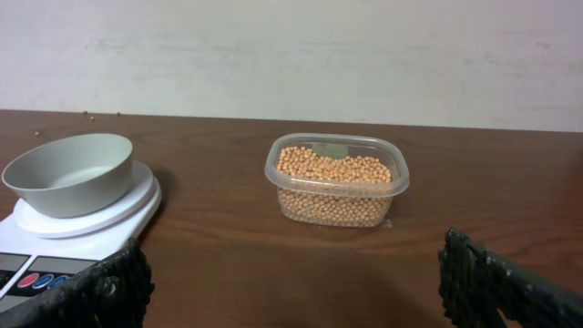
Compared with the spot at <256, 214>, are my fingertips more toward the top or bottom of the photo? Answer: bottom
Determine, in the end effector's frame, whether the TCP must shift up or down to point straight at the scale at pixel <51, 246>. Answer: down
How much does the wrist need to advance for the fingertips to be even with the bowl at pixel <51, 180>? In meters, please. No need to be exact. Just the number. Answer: 0.23
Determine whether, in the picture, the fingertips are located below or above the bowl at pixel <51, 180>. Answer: below
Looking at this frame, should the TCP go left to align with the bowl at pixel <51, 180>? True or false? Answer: true
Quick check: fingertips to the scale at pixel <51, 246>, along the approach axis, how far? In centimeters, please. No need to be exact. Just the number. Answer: 15
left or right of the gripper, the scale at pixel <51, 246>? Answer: left
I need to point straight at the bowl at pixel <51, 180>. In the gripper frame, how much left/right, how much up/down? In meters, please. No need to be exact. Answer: left 0.28 and down 0.09
